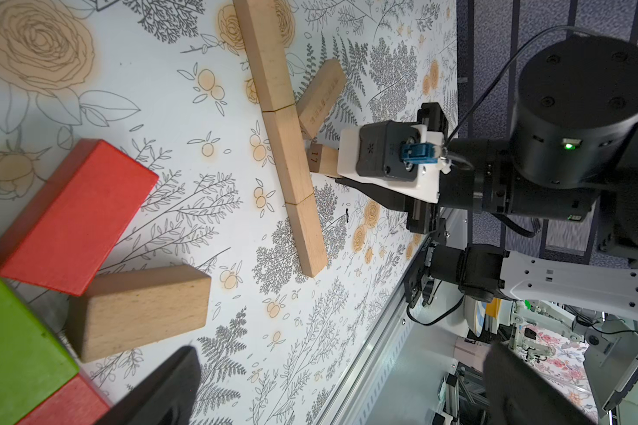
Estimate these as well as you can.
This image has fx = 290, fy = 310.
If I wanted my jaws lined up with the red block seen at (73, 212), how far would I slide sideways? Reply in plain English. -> Centering the tool tip on the red block seen at (73, 212) calls for a sideways translation of 4.3 inches to the left.
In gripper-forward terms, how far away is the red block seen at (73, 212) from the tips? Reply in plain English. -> The approach-axis offset between the TCP and the red block seen at (73, 212) is 1.7 inches.
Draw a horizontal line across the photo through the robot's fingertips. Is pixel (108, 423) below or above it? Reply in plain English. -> Pixel (108, 423) appears below the robot's fingertips in the photo.
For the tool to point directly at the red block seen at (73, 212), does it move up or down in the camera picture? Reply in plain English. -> To face the red block seen at (73, 212) head-on, the arm should shift in its camera frame up.
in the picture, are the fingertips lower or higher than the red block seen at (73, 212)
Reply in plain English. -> The fingertips are lower in the picture.
